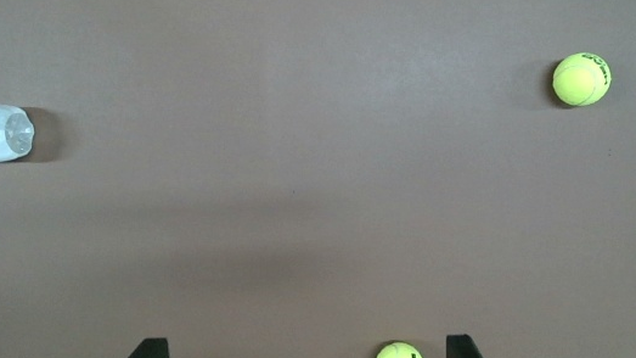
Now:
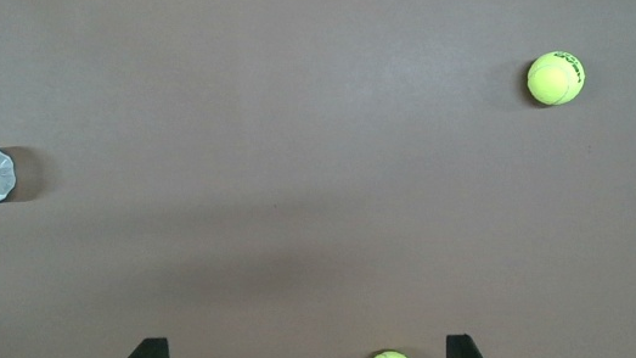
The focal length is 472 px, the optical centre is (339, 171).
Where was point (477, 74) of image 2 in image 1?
[503, 71]
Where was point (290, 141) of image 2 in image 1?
[312, 128]
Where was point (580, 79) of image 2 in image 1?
[607, 82]
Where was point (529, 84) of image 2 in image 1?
[554, 84]
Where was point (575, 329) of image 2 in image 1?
[584, 330]
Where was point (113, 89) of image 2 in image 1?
[138, 65]
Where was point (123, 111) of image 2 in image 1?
[146, 88]
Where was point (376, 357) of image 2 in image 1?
[386, 347]
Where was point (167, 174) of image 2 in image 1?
[187, 154]
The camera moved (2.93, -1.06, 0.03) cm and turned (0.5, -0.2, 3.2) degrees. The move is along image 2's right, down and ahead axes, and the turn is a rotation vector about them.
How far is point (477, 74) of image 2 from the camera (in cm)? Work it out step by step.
Match in image 1: (503, 71)
Lens distortion: small
Without the rotation = (503, 71) rotated by (-0.5, 0.2, -3.2) degrees = (499, 66)
Shift in x = 499 - 477 = 22 px
Pixels from centre = 499 - 339 = 160 px
Depth = (focal length * move right - pixels from centre * move ahead) / shift = (472 * 2.93 - 160 * 0.03) / 22 = (1382.96 - 4.8) / 22 = 1378.16 / 22 = 62.6 cm
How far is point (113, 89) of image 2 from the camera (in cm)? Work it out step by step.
Match in image 1: (138, 65)
Lens distortion: small
Without the rotation = (138, 65) rotated by (-0.5, 0.2, -3.2) degrees = (135, 81)
Shift in x = 135 - 113 = 22 px
Pixels from centre = 135 - 339 = -204 px
Depth = (focal length * move right - pixels from centre * move ahead) / shift = (472 * 2.93 - (-204) * 0.03) / 22 = (1382.96 - (-6.12)) / 22 = 1389.08 / 22 = 63.1 cm
